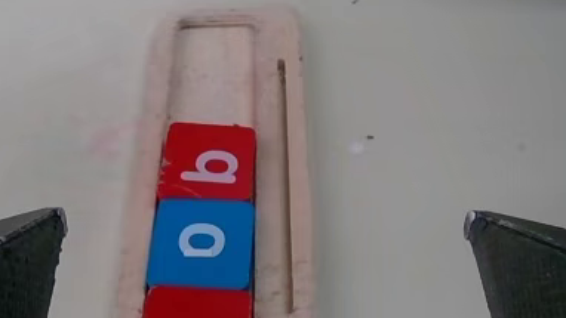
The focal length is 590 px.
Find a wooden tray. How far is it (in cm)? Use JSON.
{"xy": [234, 73], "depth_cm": 22.1}
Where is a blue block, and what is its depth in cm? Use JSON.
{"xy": [202, 238], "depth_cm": 17.2}
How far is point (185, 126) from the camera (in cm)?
19.6
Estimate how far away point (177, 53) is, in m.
0.228
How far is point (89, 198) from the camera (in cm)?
19.4
